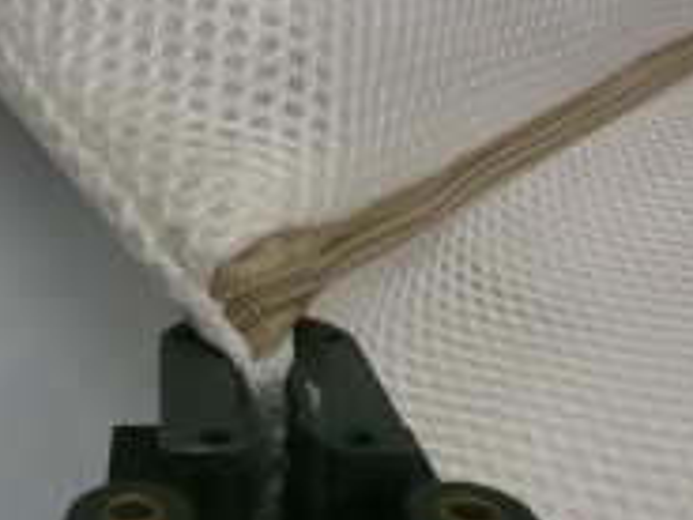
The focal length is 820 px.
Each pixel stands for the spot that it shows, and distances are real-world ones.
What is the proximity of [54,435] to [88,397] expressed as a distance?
1.1 centimetres

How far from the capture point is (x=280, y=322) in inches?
4.47

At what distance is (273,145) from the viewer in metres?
0.14

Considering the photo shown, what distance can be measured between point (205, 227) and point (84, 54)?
0.04 metres

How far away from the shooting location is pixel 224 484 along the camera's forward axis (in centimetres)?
7.7

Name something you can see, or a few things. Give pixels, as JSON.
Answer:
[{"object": "mesh bag", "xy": [517, 103]}]

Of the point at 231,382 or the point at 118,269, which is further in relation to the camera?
the point at 118,269

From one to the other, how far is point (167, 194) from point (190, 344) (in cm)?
2.5

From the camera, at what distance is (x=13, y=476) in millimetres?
130

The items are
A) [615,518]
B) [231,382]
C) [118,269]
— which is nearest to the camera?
[231,382]

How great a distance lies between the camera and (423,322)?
0.17m

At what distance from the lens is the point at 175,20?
0.14 m

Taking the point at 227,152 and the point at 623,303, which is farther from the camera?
the point at 623,303

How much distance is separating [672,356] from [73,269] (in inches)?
4.91

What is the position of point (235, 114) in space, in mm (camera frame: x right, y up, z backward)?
(-18, 23, -134)

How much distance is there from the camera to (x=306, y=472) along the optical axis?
8.4 cm

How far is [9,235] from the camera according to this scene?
0.16 m

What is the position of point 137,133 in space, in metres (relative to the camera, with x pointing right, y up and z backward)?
(-0.032, 0.019, -0.123)
